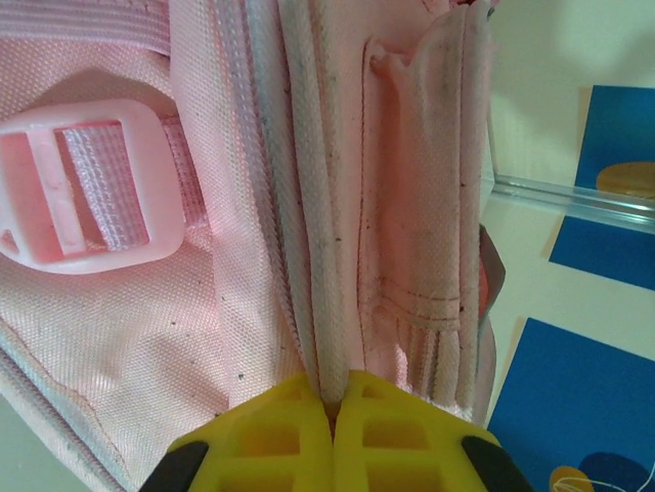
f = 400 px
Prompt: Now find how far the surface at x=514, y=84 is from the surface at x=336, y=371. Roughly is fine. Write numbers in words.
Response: Six hundred nine millimetres

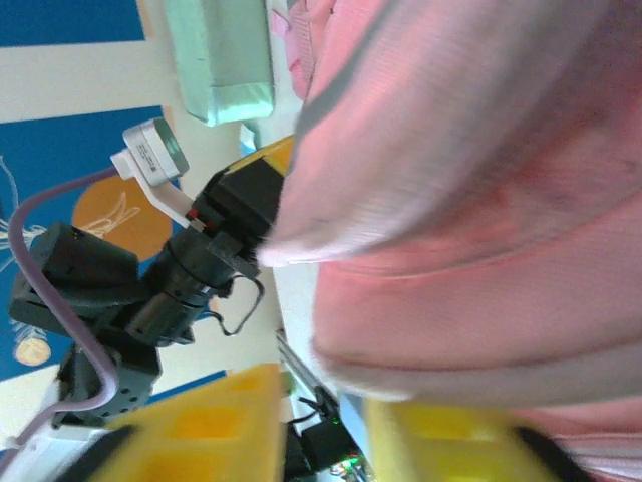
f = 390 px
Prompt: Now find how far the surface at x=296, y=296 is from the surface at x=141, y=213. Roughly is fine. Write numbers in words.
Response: Three hundred twenty-two millimetres

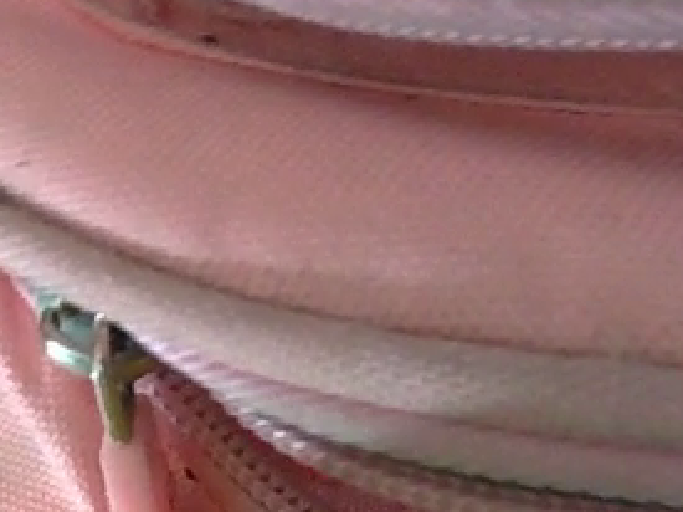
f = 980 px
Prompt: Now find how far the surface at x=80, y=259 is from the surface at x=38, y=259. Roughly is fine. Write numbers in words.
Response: Four millimetres

